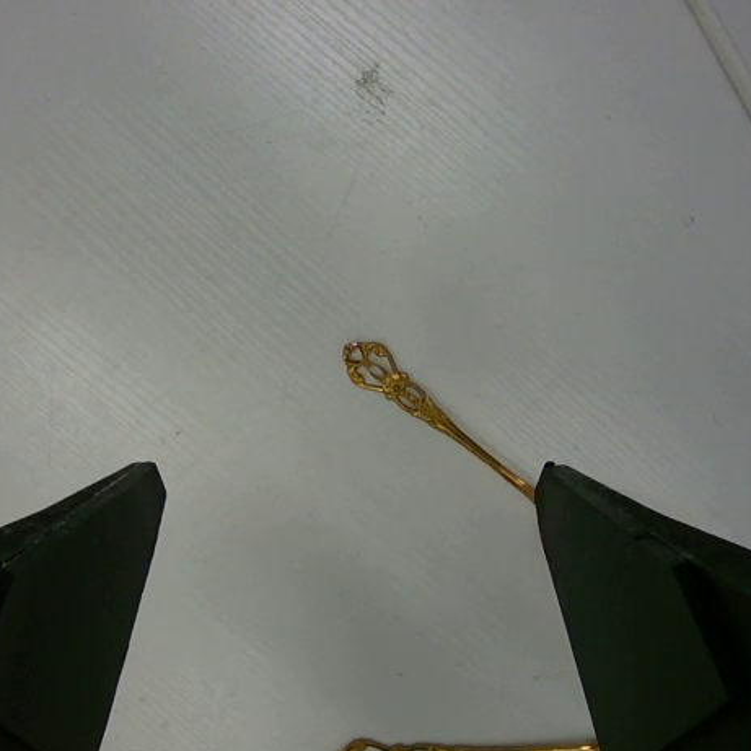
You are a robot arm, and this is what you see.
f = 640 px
So how far away from us is the gold spoon located at x=362, y=750 in this picture, in centimeters? No need to be exact. 31 centimeters
Sideways distance, fingertips to the gold spoon located at x=362, y=750, in centimeters? No need to be exact. 1 centimeter to the right
